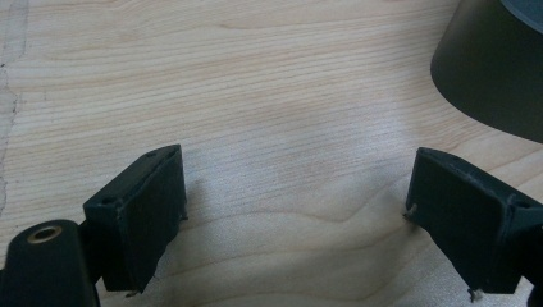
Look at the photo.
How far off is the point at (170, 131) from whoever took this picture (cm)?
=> approx. 14.5 cm
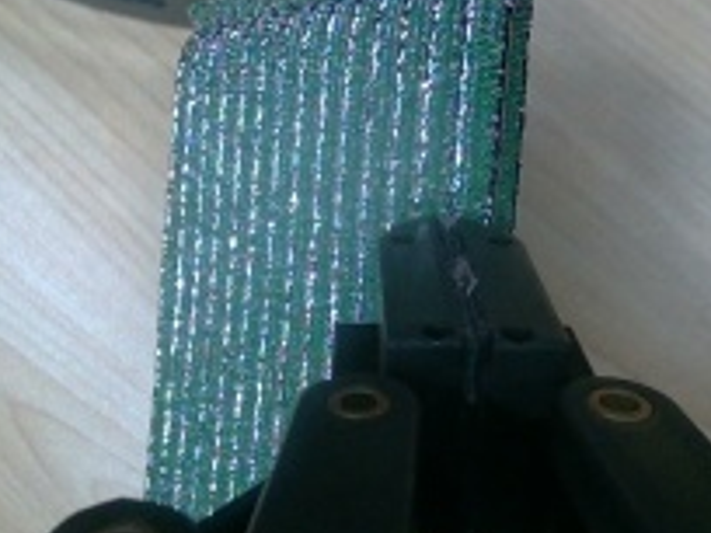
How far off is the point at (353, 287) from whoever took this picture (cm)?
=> approx. 13.3 cm
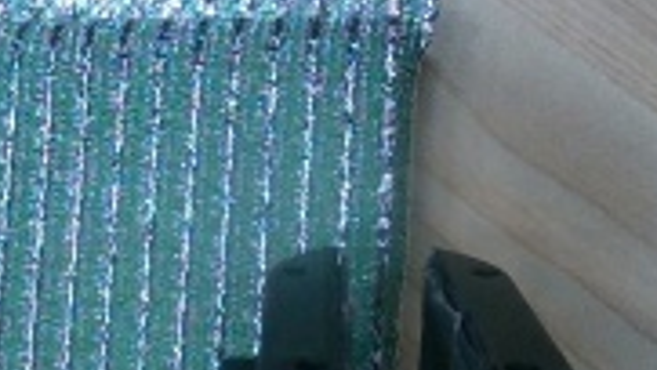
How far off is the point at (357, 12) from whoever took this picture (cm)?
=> approx. 12.5 cm
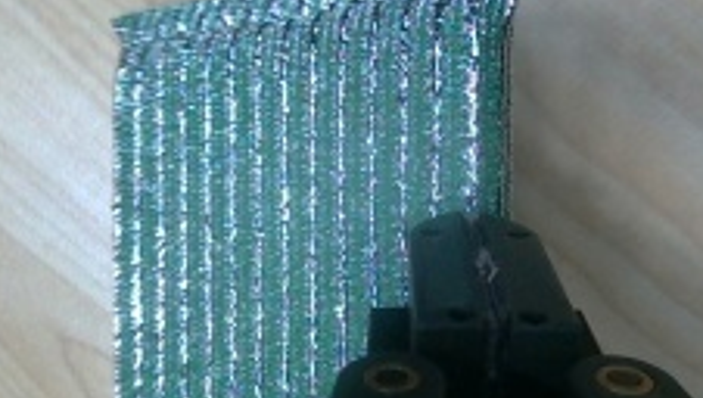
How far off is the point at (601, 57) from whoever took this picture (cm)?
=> approx. 14.2 cm
